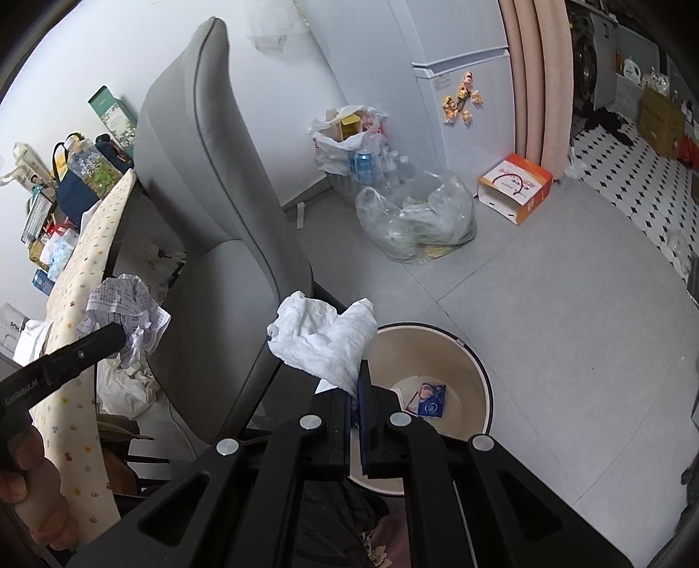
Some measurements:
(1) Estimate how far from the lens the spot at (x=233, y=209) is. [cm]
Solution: 29.8cm from the camera.
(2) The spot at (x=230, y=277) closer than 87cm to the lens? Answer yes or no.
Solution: Yes.
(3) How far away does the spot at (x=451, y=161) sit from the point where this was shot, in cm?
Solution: Roughly 73.2cm.
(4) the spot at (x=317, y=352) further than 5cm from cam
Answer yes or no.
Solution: Yes.
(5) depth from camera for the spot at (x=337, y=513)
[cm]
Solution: It's 22.7cm away.
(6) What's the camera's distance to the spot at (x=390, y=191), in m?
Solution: 0.829m or so.
